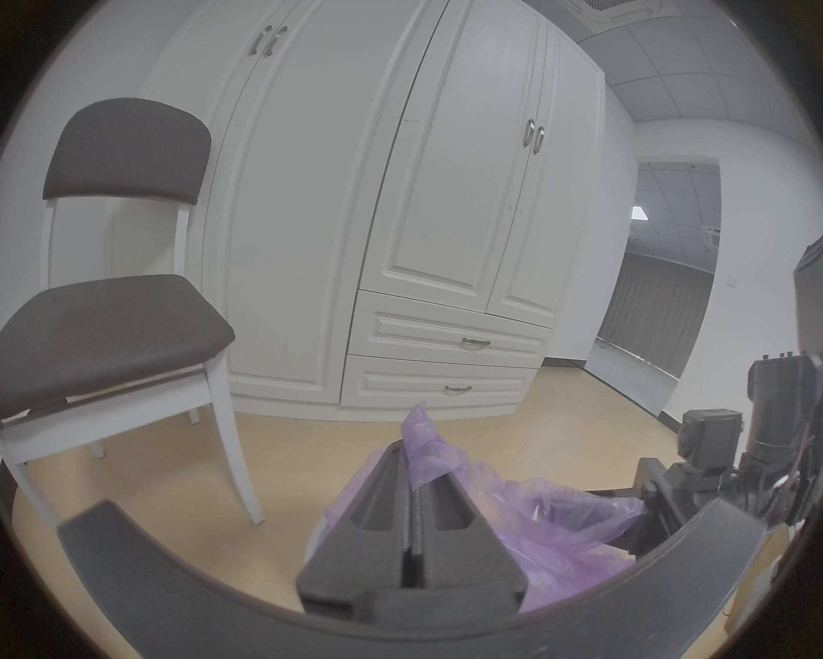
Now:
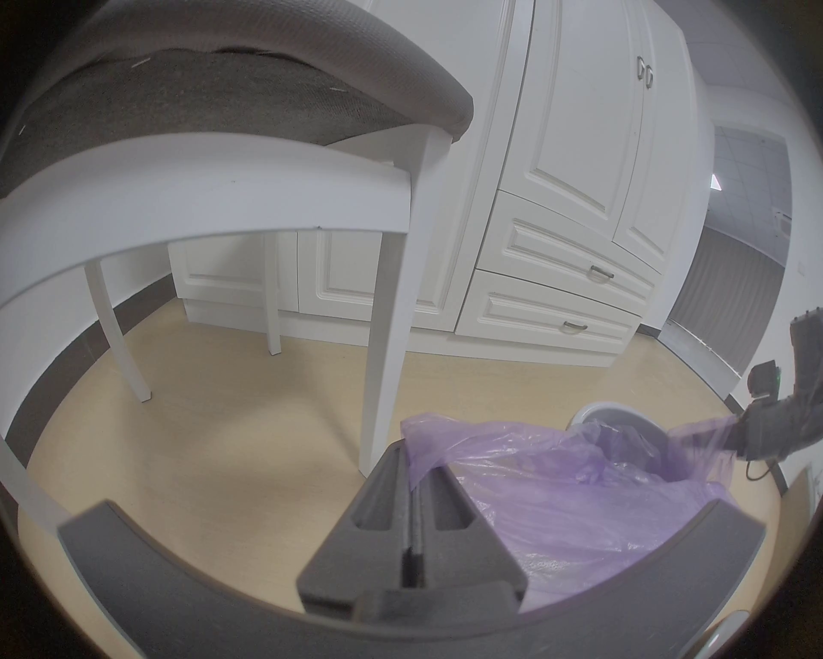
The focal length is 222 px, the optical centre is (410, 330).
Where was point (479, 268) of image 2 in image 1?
[350, 353]
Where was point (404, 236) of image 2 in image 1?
[210, 404]
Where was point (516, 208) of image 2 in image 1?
[377, 303]
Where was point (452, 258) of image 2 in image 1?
[325, 348]
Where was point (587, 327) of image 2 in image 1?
[472, 387]
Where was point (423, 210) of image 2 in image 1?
[217, 390]
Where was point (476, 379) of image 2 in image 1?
[360, 443]
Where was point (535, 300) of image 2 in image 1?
[409, 373]
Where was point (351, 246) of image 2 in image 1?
[243, 341]
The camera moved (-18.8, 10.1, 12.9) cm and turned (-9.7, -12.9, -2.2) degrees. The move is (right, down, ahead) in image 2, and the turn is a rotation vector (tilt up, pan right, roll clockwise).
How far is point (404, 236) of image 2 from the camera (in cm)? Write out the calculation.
In image 1: (210, 404)
Lens distortion: too large to triangulate
Depth ≈ 13.5 cm
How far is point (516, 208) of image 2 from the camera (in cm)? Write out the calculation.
In image 1: (377, 303)
Lens distortion: too large to triangulate
Depth ≈ 42.3 cm
